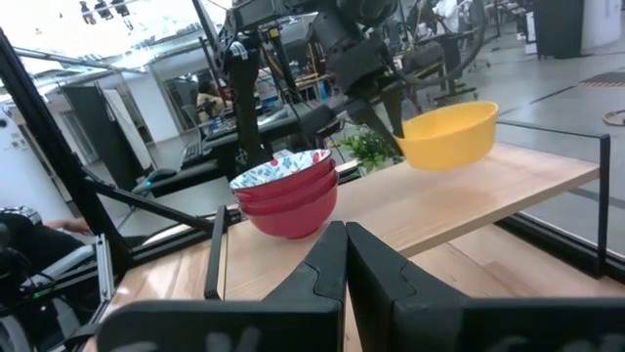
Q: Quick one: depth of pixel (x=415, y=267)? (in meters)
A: 0.071 meters
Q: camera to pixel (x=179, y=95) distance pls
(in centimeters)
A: 362.8 centimeters
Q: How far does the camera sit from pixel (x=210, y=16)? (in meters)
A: 1.016 meters
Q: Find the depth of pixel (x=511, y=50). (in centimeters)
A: 462.4 centimeters
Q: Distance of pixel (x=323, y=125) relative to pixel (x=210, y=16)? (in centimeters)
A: 83.9 centimeters
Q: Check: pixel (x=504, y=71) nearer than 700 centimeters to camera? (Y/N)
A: Y
